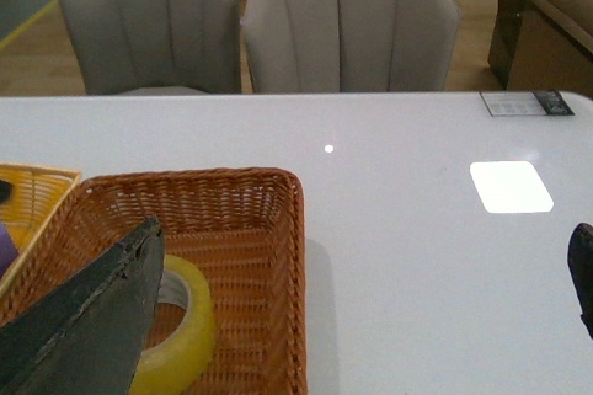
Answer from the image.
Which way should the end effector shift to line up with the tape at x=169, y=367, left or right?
Left.

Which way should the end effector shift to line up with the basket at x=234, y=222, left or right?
Left.

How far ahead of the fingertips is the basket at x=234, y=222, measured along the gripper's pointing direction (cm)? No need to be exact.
~33 cm.

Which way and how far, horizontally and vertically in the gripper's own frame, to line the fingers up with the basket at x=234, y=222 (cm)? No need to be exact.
Left: 11 cm, down: 28 cm.

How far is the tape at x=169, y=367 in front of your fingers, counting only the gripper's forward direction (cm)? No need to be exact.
~15 cm.

